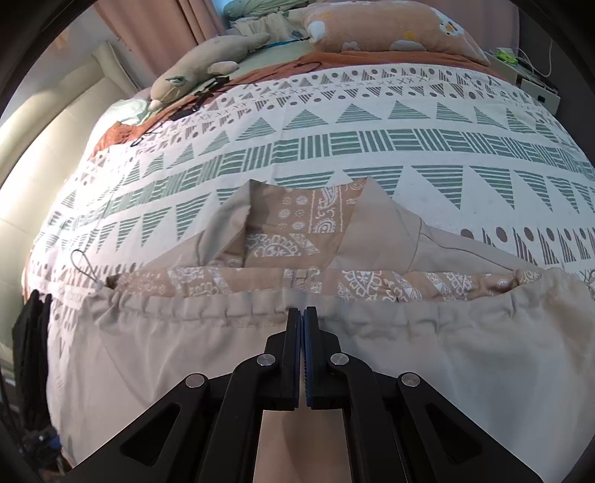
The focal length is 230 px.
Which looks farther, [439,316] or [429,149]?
[429,149]

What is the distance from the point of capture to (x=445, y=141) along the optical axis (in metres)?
0.23

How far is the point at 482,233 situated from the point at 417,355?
0.473 feet

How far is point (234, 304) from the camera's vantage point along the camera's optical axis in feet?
0.47

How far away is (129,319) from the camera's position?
17.1 centimetres

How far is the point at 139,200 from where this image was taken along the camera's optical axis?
0.34m

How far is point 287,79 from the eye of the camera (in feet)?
1.38

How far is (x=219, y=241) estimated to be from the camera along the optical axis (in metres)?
0.21

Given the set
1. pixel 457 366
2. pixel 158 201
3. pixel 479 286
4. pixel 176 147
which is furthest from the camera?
pixel 176 147

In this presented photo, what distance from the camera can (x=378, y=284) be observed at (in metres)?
0.15

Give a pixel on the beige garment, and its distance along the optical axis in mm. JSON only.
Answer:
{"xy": [185, 345], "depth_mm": 140}

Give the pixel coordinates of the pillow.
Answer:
(376,29)

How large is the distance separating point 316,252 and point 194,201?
0.19 meters

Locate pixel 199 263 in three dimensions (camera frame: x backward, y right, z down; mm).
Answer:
(-204, -98, 8)

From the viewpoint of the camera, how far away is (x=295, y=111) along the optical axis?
0.34 meters

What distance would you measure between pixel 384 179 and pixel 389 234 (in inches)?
3.15

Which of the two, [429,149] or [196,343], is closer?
[196,343]

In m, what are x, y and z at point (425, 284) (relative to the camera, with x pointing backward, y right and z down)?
(-0.141, 0.085, 0.020)

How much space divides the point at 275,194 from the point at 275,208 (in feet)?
0.06
